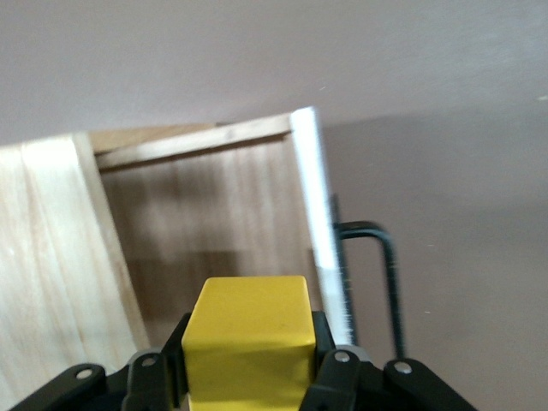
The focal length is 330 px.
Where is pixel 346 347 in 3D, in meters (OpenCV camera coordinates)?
(0.027, 0.054, 0.128)

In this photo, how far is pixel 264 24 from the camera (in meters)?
0.325

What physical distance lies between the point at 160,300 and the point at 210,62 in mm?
241

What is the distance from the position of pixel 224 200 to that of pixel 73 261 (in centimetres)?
9.4

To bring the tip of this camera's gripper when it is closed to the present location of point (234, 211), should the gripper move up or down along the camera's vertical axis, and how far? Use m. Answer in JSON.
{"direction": "up", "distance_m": 0.057}

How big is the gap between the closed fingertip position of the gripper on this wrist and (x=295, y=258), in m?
0.071

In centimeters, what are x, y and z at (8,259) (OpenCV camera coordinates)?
(-15.2, 3.0, 18.7)

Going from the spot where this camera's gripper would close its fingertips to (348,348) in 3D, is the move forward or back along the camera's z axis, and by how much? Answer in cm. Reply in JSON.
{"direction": "back", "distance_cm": 4.0}

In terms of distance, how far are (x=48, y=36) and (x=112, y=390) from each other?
41.9 centimetres

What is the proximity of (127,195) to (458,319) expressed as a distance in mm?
362

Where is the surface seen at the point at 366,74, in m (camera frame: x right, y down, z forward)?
(0.087, -0.128, 0.320)

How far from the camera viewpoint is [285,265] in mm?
228

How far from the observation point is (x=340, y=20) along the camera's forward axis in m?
0.312

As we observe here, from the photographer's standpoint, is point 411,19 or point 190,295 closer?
point 190,295

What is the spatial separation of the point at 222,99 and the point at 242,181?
170 mm

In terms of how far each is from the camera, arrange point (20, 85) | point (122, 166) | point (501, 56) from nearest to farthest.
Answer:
point (122, 166) < point (501, 56) < point (20, 85)

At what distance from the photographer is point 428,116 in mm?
319

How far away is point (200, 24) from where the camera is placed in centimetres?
33.6

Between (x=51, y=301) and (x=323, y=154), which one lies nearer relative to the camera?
(x=51, y=301)

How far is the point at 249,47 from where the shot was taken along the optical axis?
1.092 feet

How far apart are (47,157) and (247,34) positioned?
23.8 cm

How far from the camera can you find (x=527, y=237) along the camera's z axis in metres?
0.331

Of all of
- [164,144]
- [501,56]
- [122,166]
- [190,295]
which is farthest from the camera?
[501,56]

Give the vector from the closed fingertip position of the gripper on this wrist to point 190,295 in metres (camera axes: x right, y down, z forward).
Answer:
(-0.053, 0.007, 0.082)

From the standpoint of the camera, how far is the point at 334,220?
0.191 meters

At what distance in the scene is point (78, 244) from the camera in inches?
6.93

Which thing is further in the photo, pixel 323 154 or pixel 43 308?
pixel 323 154
